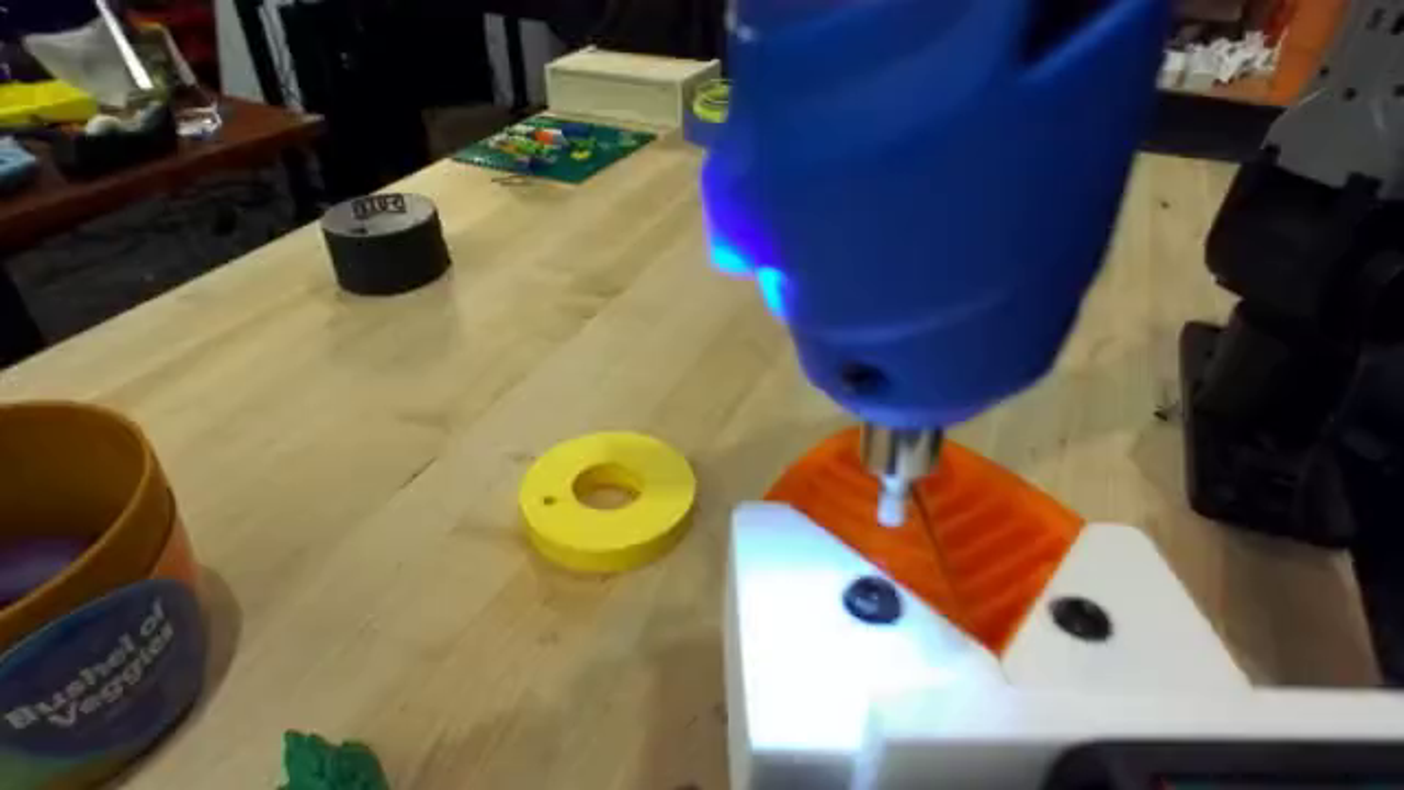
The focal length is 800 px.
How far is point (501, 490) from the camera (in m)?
0.429
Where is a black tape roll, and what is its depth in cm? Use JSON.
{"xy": [382, 231], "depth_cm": 59.4}
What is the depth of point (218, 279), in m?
0.631
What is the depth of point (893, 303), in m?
0.086
